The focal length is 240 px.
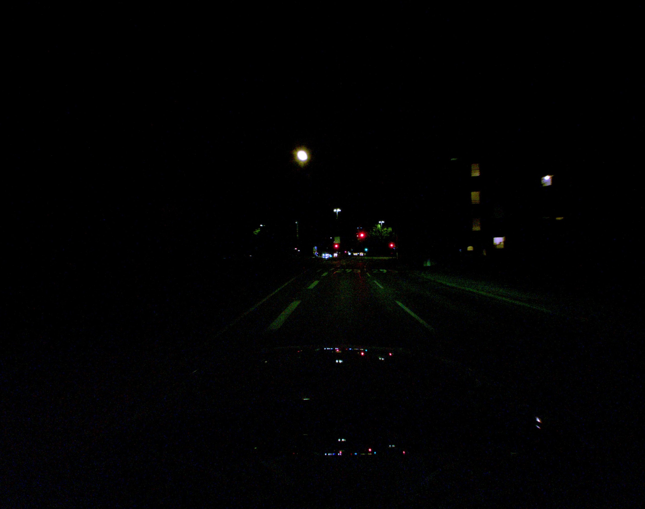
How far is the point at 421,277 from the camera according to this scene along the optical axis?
49.8ft

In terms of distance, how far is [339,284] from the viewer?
12124 mm

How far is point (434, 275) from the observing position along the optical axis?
15.3 meters

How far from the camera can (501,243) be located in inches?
968

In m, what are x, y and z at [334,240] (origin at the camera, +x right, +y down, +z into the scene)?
(2.06, -3.32, 63.90)

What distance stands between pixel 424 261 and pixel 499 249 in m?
7.30

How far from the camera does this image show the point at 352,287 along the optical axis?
10.7m

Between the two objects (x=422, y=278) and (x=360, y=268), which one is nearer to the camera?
(x=422, y=278)

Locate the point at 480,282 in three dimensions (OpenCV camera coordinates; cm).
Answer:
(702, 134, 1107)

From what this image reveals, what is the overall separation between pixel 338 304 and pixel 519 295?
5726mm

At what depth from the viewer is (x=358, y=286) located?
11355 mm

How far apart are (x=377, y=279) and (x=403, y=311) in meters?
7.82

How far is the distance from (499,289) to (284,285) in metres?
8.87

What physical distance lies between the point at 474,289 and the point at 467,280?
3.10 m

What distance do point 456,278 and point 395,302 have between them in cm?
739

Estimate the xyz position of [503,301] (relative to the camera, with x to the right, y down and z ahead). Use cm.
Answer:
(544, 148, 743)

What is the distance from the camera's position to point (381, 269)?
961 inches

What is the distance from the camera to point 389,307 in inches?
268

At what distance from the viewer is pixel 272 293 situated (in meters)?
9.25
